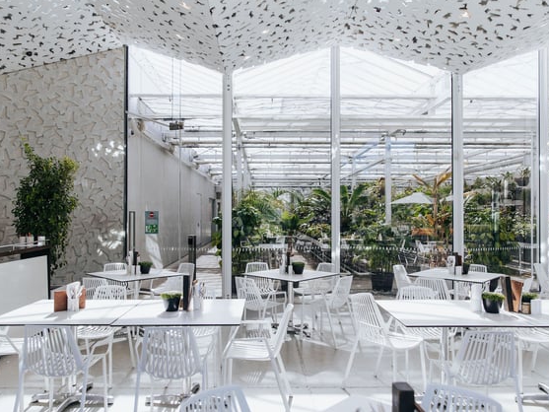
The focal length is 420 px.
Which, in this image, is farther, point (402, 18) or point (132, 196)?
point (132, 196)

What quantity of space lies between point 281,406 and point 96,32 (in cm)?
623

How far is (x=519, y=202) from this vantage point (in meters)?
7.24

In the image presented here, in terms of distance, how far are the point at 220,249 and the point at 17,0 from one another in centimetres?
456

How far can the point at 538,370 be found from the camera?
4.47 m

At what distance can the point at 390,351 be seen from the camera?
4997mm

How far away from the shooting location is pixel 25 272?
5.15 m

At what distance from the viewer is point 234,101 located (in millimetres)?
7168

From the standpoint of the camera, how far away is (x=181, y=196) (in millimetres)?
7533

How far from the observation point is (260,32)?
5.76 metres

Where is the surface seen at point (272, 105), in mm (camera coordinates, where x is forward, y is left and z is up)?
(7295, 36, 1740)

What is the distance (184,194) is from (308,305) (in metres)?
2.90

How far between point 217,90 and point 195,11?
8.27 ft

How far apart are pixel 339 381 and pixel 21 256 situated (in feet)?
13.6

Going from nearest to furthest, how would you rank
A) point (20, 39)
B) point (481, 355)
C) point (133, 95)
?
point (481, 355) → point (20, 39) → point (133, 95)

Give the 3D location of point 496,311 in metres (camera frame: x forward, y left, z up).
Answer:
(3.55, -1.86, -0.89)

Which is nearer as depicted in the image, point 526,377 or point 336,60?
point 526,377

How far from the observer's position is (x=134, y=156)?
7609mm

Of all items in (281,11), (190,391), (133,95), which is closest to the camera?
(190,391)

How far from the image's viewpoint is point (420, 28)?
6.02 meters

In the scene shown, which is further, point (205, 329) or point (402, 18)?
point (402, 18)

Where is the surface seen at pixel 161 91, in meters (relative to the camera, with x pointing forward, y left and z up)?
(7.65, 2.08, 2.10)

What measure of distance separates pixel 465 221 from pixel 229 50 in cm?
476
